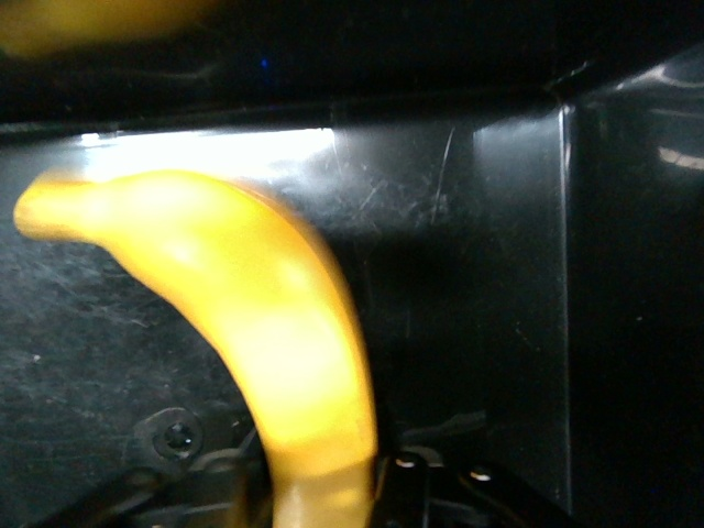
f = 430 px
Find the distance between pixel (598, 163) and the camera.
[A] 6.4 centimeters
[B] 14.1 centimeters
B
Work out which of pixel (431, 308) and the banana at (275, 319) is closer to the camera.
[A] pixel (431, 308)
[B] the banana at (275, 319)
B
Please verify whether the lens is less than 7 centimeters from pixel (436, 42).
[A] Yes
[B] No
B
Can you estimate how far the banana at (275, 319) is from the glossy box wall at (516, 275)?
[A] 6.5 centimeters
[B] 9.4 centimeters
B
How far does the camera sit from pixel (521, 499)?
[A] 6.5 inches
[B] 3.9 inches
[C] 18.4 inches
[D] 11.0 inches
B
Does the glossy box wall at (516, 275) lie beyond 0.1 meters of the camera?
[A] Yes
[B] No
A
